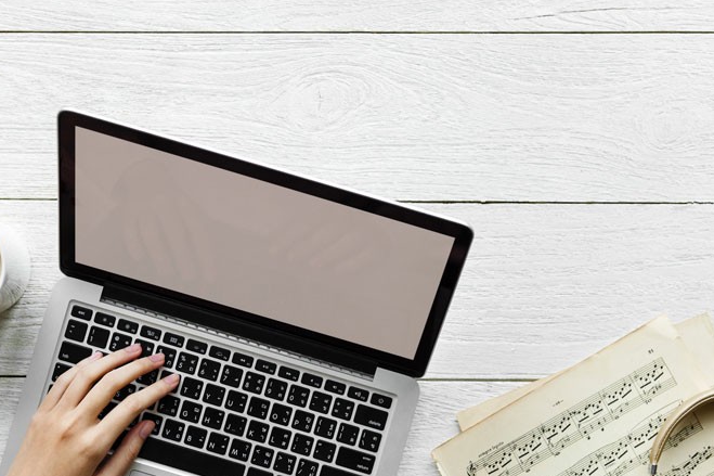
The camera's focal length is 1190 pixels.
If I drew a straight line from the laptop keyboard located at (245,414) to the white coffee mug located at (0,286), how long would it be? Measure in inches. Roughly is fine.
9 inches

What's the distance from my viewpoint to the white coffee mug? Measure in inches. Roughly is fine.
37 inches

